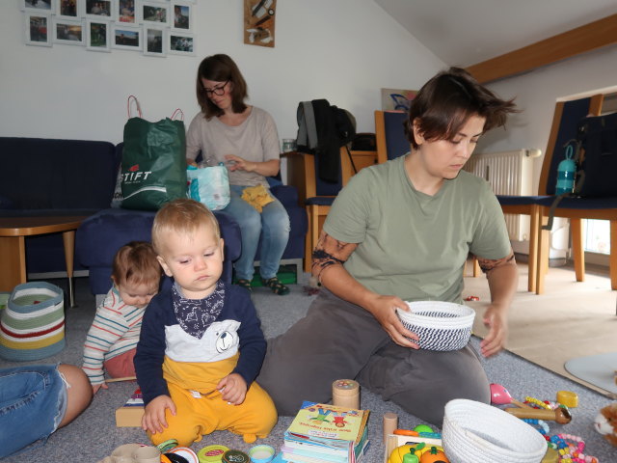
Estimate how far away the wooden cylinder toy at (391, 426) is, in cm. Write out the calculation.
Endpoints: (384, 413), (384, 443)
Real span ~ 6.3 cm
Span in pixels = 443 - 413 = 30 px
Focal length ~ 460 px
Depth = focal length * real span / span in pixels = 460 * 6.3 / 30 = 96.6 cm
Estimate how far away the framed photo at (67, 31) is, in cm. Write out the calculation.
Endpoints: (54, 31), (83, 31)
Real span ~ 19.3 cm
Span in pixels = 83 - 54 = 29 px
Depth = focal length * real span / span in pixels = 460 * 19.3 / 29 = 306.1 cm
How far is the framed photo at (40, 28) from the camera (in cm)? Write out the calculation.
Endpoints: (38, 14), (38, 45)
Real span ~ 20.1 cm
Span in pixels = 45 - 14 = 31 px
Depth = focal length * real span / span in pixels = 460 * 20.1 / 31 = 298.3 cm
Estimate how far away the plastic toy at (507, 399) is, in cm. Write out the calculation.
Endpoints: (491, 401), (529, 406)
Real span ~ 9.7 cm
Span in pixels = sqrt((529 - 491)**2 + (406 - 401)**2) = 38 px
Depth = focal length * real span / span in pixels = 460 * 9.7 / 38 = 117.4 cm
